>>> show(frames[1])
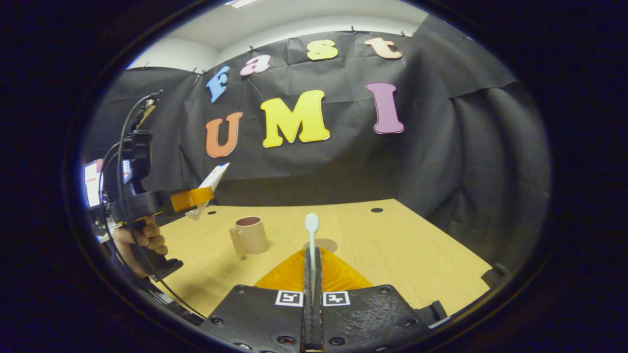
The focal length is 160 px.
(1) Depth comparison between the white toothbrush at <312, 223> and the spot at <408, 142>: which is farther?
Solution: spot at <408, 142>
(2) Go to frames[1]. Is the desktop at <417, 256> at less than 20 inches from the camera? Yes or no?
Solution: yes
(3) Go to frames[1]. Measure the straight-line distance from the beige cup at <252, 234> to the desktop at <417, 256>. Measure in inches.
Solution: 15.4
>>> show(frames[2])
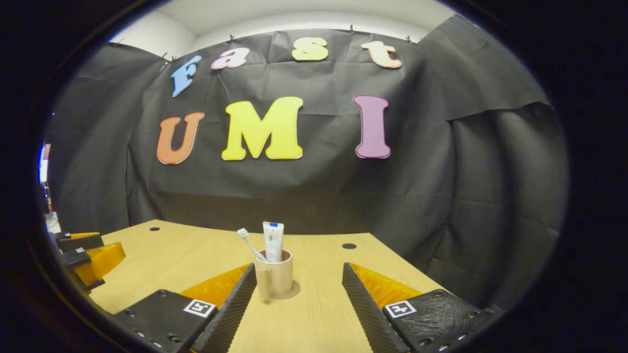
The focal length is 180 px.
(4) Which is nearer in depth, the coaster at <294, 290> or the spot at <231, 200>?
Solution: coaster at <294, 290>
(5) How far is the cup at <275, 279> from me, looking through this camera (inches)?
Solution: 11.5
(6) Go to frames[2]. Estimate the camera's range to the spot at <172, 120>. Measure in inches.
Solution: 27.6
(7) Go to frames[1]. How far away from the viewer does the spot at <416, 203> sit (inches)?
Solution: 27.3
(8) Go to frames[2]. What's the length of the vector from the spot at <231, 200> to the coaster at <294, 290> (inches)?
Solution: 20.8
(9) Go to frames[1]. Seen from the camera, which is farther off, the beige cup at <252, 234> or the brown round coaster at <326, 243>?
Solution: brown round coaster
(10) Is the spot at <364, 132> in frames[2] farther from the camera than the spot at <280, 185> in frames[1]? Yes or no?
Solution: no
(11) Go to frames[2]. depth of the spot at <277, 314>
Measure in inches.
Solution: 8.7
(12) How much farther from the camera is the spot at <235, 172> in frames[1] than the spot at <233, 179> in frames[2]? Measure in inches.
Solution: 4.7
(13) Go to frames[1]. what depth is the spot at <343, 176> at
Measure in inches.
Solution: 29.8
